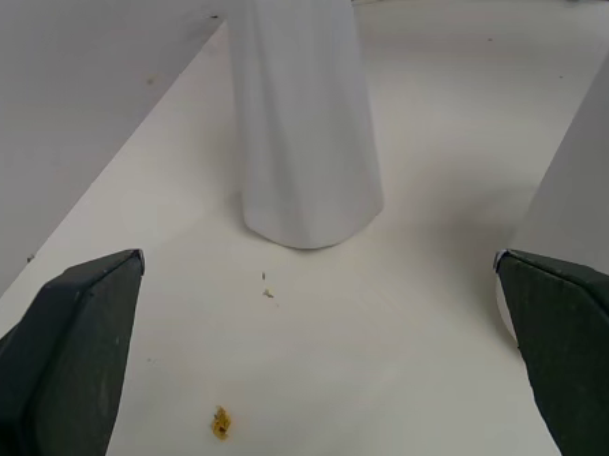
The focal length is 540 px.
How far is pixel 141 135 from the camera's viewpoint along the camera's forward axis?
0.37 metres

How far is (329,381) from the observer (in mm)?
241

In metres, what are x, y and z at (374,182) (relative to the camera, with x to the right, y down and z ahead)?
(0.036, -0.024, 0.286)

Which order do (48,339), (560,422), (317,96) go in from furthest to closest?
1. (317,96)
2. (560,422)
3. (48,339)

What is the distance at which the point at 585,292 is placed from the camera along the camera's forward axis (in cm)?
7.9

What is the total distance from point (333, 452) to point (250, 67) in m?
0.16

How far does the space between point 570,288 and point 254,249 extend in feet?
0.73

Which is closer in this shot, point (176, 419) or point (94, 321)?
point (94, 321)

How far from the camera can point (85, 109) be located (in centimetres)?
40.3

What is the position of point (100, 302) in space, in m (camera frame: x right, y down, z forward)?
(-0.030, 0.011, 0.077)

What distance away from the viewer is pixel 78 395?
0.07 meters

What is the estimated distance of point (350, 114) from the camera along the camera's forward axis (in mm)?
245

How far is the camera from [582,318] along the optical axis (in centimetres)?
8.0

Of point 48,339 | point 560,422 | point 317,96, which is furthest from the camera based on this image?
point 317,96

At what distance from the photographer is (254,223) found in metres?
0.29

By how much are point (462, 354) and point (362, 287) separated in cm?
5.7

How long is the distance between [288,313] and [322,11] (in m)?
0.14

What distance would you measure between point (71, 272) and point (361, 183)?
0.677 feet

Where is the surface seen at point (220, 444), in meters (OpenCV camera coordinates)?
(-0.036, 0.093, 0.227)

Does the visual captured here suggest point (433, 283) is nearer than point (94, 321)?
No

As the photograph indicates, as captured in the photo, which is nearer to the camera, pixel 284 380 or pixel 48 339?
pixel 48 339

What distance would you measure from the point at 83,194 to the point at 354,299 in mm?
188

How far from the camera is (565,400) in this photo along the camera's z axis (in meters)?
0.08
